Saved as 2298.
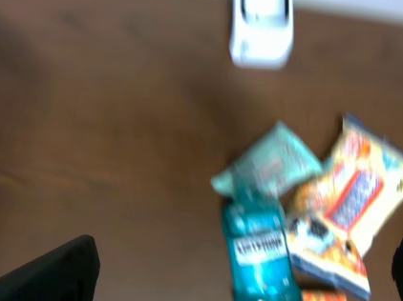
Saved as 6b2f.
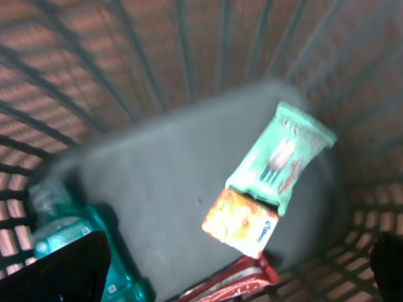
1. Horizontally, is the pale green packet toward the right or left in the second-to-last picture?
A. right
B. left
A
